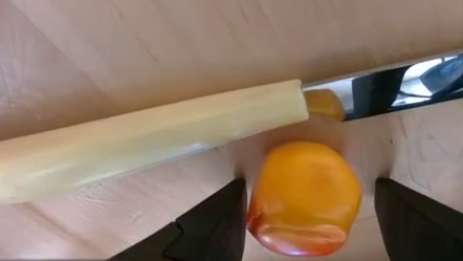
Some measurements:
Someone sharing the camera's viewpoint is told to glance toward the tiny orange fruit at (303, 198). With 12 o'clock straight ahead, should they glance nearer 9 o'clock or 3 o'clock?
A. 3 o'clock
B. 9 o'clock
A
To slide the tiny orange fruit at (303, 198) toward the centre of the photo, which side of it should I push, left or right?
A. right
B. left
A
